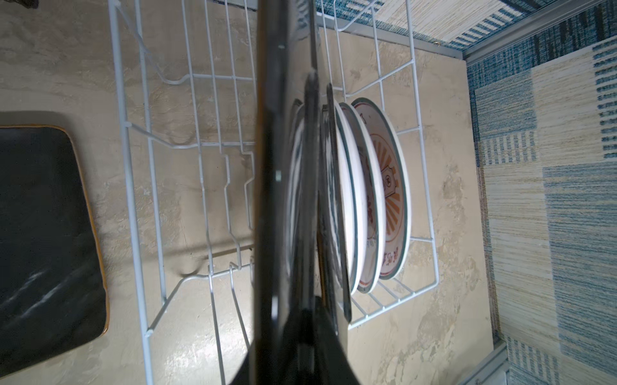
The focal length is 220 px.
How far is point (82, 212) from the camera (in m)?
0.22
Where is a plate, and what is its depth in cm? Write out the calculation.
Position in the image: (384, 138)
Opposite edges: (373, 103), (400, 269)
Span in pixels = √((400 − 373)² + (269 − 103)²) = 168 px
Real span ≈ 14.3 cm
Depth = focal length × real span / span in pixels = 220 × 14.3 / 168 = 18.7 cm
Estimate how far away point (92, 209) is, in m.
0.23
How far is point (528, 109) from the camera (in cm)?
50.1
